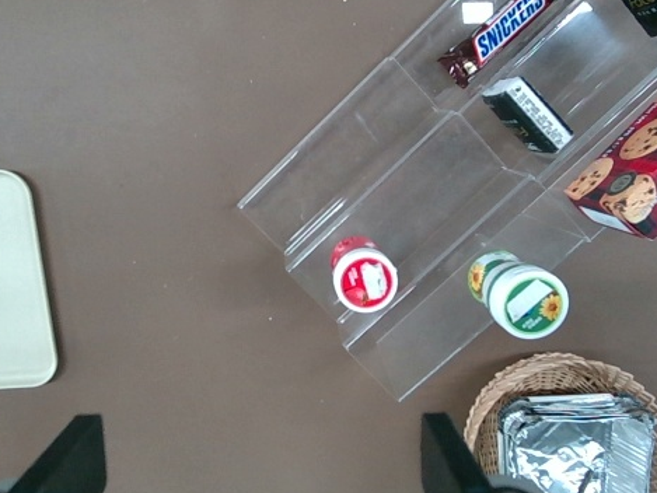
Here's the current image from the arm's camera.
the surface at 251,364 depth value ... 25.7 inches
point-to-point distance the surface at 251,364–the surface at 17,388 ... 11.1 inches
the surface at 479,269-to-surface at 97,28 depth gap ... 4.9 inches
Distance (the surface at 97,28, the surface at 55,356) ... 14.7 inches
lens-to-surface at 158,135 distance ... 23.5 inches
